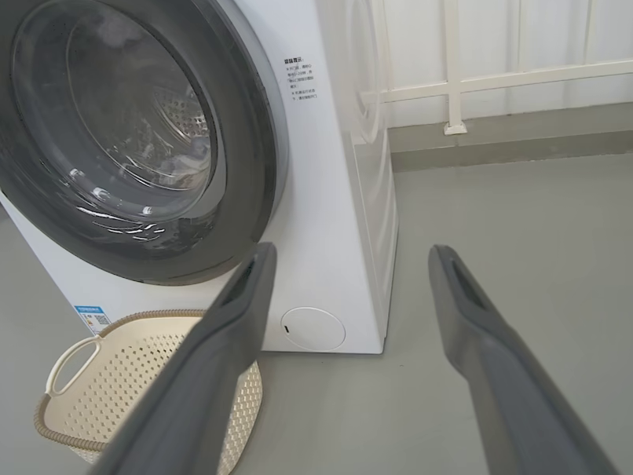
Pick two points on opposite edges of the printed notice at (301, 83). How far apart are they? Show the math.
Actual size: about 4.5 cm
Endpoints: (296, 56), (304, 99)
Apparent size = sqrt((304 - 296)^2 + (99 - 56)^2) = 44 px
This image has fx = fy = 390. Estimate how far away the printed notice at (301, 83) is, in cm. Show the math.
Distance from the camera = focal length * actual size / apparent size = 390 * 4.5 / 44 = 39.9 cm
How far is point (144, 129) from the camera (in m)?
0.566
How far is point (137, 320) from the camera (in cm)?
62.9
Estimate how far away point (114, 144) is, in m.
0.588
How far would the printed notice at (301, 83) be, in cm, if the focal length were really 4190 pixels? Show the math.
Distance from the camera = focal length * actual size / apparent size = 4190 * 4.5 / 44 = 428.5 cm
